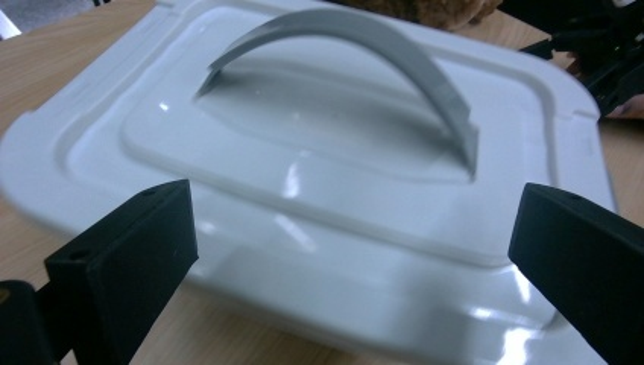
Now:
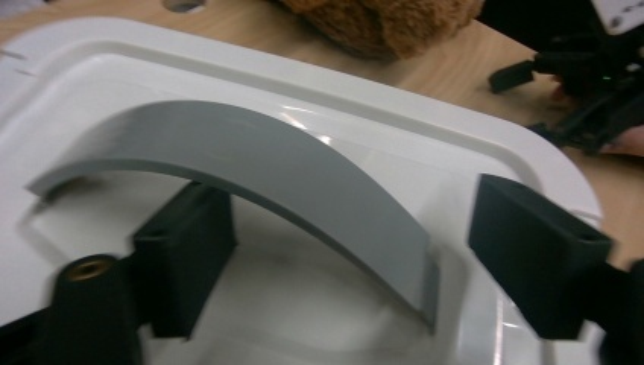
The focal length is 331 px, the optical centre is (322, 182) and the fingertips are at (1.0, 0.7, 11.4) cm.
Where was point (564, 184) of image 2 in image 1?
[571, 92]
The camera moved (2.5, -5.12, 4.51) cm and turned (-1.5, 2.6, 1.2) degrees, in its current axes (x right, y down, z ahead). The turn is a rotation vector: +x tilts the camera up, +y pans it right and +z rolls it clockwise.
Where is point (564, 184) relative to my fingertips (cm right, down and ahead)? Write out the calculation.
Match in image 1: (571, 92)
Lens distortion: small
Without the rotation = (571, 92) rotated by (1.5, -2.6, -1.2) degrees = (548, 81)
Shift in y = 81 - 184 = -103 px
Pixels from centre = 81 - 182 = -101 px
Depth = (focal length * move down - pixels from centre * move ahead) / shift = (331 * (-5.12) - (-101) * 4.51) / (-103) = (-1694.72 - (-455.51)) / (-103) = -1239.21 / (-103) = 12.0 cm
Right of the camera = (x - centre x) * depth / focal length = (564 - 322) * 12.0 / 331 = 8.8 cm
Down from the camera = (y - centre y) * depth / focal length = (184 - 182) * 12.0 / 331 = 0.1 cm
From the fingertips = (right, down, depth) - fingertips = (8.8, 0.1, 12.0) - (1.0, 0.7, 11.4) = (7.8, -0.6, 0.6) cm
Between the fingers? no
